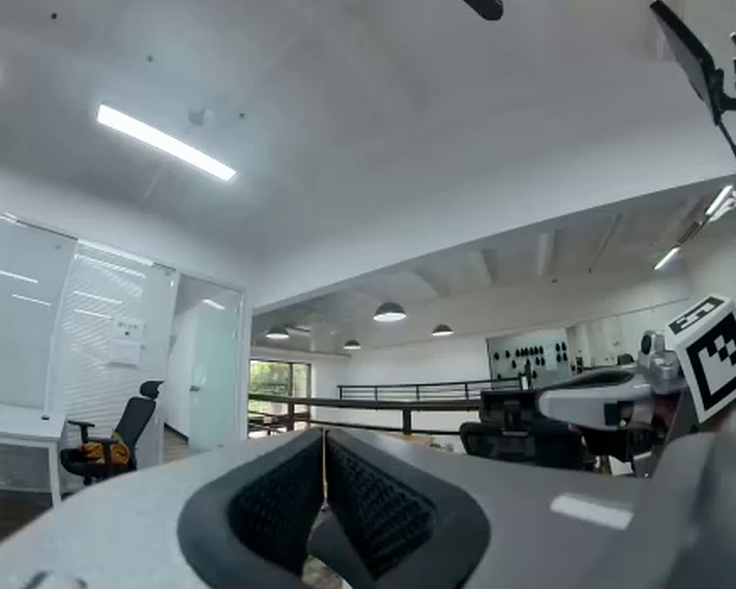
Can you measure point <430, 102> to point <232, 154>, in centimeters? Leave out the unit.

232.1

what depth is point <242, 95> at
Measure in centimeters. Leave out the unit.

199.0

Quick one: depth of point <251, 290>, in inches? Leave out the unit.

134.2

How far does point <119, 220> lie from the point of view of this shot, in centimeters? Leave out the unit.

195.0

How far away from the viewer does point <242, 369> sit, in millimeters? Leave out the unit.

2951

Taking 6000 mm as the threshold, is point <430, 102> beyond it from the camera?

No

